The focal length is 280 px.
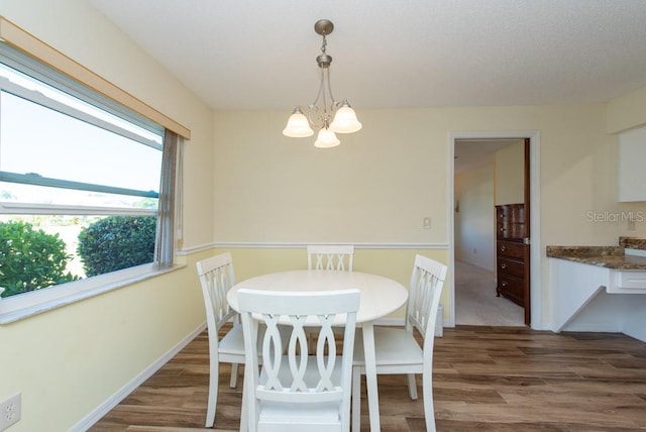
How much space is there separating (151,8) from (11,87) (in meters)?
0.80

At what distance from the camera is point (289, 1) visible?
1.51 m

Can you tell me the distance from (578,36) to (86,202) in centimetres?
317

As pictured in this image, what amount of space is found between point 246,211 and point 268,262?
24.2 inches

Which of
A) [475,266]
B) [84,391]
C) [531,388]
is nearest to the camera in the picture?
[84,391]

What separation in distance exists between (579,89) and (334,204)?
96.0 inches

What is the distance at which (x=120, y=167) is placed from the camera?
6.27 feet

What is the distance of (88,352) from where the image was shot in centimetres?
156

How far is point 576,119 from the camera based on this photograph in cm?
285

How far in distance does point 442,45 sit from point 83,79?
2138 mm

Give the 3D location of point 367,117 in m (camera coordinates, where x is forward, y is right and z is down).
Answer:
(2.99, 0.48, -1.04)

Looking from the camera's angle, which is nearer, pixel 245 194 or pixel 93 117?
pixel 93 117

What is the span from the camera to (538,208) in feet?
9.40

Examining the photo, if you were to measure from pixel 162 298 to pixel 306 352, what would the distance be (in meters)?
1.62

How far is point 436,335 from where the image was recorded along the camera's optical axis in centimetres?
273

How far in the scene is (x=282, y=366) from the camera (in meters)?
1.36

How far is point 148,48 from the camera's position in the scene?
76.7 inches

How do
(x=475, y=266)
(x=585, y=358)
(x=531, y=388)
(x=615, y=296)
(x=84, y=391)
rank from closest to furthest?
1. (x=84, y=391)
2. (x=531, y=388)
3. (x=585, y=358)
4. (x=615, y=296)
5. (x=475, y=266)

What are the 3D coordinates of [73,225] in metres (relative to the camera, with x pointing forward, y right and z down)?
(1.58, -1.40, 0.05)

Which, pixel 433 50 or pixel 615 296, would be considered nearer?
pixel 433 50

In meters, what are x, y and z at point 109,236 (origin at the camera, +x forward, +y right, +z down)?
(1.86, -1.40, 0.14)

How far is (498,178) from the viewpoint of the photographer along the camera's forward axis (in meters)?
4.62

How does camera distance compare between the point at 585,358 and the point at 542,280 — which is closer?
the point at 585,358
